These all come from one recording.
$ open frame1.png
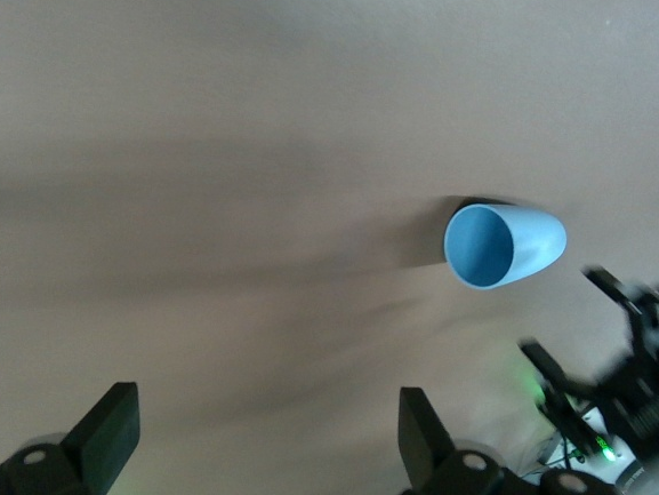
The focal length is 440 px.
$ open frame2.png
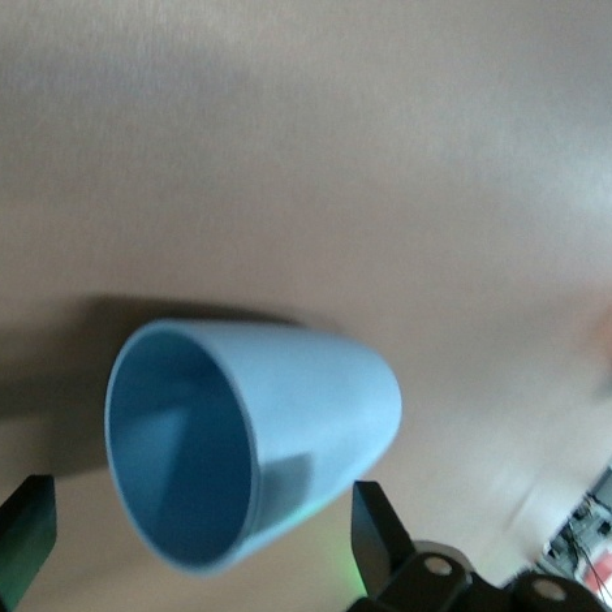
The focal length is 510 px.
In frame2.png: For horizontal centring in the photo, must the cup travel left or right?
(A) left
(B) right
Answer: B
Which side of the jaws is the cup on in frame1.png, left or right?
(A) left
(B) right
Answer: B
